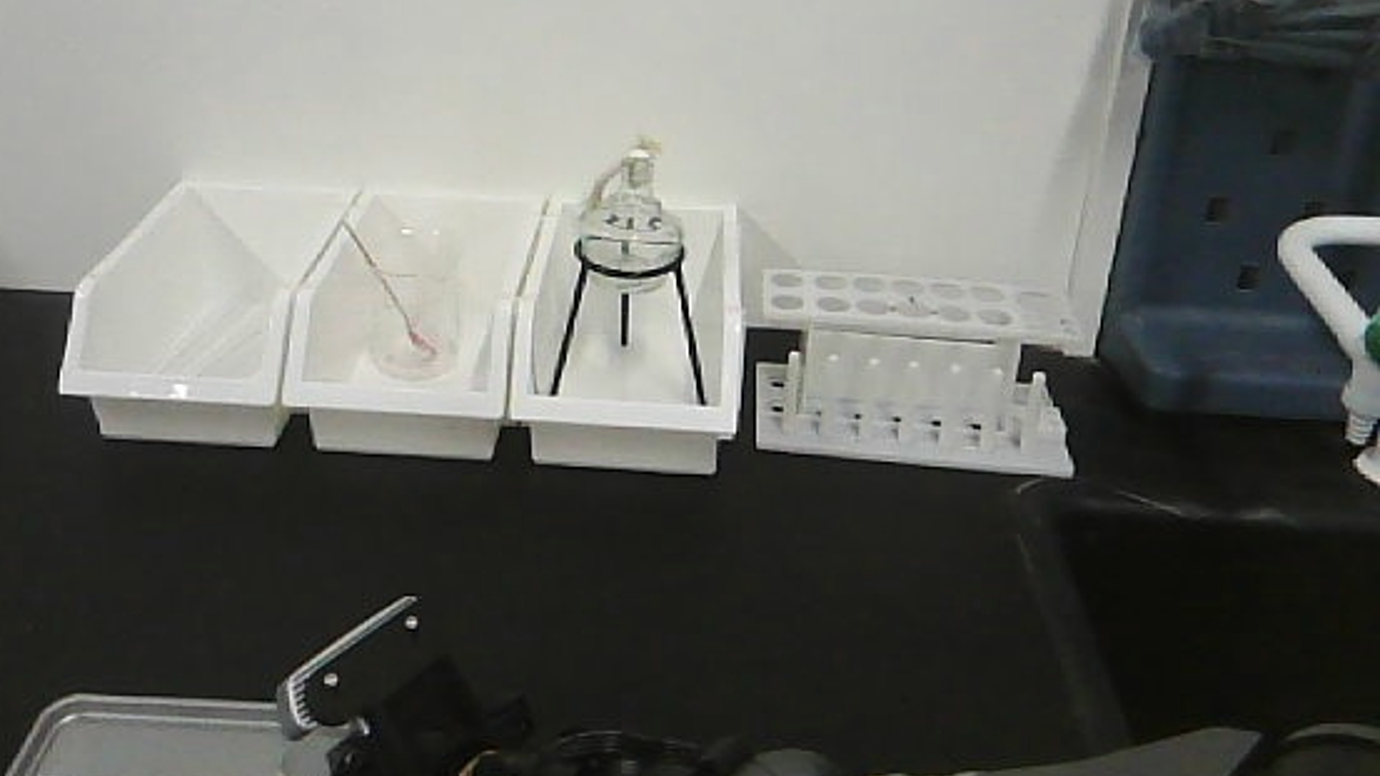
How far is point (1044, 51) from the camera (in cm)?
92.3
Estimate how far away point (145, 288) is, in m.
0.950
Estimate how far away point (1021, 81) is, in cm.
93.8
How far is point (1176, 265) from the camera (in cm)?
95.1
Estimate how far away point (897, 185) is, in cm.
97.1
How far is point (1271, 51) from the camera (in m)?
0.829
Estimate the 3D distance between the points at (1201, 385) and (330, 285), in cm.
63.9
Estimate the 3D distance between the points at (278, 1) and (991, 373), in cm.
61.6
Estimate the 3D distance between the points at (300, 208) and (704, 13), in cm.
37.2
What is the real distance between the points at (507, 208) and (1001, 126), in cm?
39.6
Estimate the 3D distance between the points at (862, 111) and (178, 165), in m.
0.567
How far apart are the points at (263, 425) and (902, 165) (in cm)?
52.3
